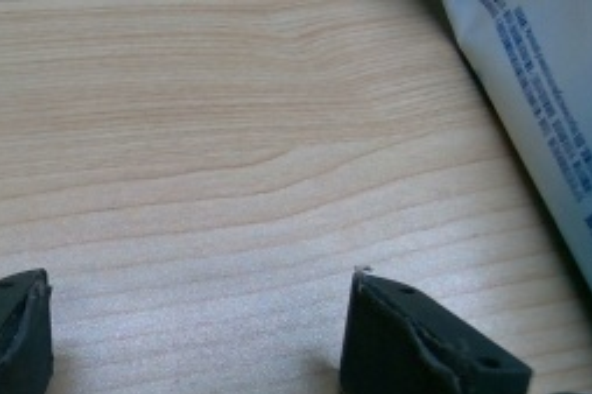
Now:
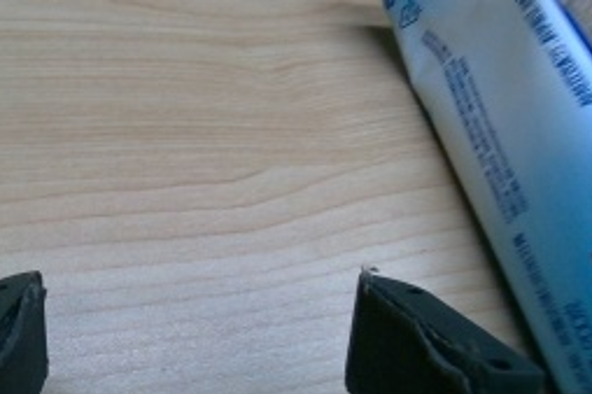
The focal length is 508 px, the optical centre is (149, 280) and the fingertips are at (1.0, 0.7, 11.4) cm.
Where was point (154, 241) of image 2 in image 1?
[166, 235]
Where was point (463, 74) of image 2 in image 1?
[520, 27]
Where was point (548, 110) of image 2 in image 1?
out of view
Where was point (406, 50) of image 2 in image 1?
[451, 4]
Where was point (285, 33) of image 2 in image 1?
out of view
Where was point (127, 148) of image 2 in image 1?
[135, 133]
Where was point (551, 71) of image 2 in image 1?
out of view
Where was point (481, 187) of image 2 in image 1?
[543, 159]
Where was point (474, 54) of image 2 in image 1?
[532, 4]
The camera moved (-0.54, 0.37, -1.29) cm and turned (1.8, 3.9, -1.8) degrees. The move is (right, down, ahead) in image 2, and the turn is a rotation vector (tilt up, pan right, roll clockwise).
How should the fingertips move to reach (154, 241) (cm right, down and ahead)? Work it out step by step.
Match in image 1: (166, 235)
Lens distortion: small
With the camera's turn undone = (166, 235) rotated by (-1.8, -3.9, 1.8) degrees = (133, 251)
Shift in x = 133 - 154 = -21 px
Pixels from centre = 133 - 149 = -16 px
Depth = (focal length * move right - pixels from centre * move ahead) / shift = (508 * (-0.54) - (-16) * (-1.29)) / (-21) = (-274.32 - 20.64) / (-21) = -294.96 / (-21) = 14.0 cm
Right of the camera = (x - centre x) * depth / focal length = (154 - 149) * 14.0 / 508 = 0.1 cm
Down from the camera = (y - centre y) * depth / focal length = (241 - 280) * 14.0 / 508 = -1.1 cm
Offset = (right, down, depth) - fingertips = (0.1, -1.1, 14.0) - (1.0, 0.7, 11.4) = (-0.9, -1.8, 2.6) cm
Between the fingers? no
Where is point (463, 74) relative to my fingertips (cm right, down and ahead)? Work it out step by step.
Match in image 1: (520, 27)
Lens distortion: small
With the camera's turn undone = (520, 27) rotated by (-1.8, -3.9, 1.8) degrees = (472, 68)
Shift in x = 472 - 463 = 9 px, too small to triangulate
Depth ~ 15.8 cm
Right of the camera ~ 9.9 cm
Down from the camera ~ -6.5 cm
Offset = (right, down, depth) - fingertips = (9.9, -6.5, 15.8) - (1.0, 0.7, 11.4) = (8.9, -7.2, 4.4) cm
Between the fingers? no
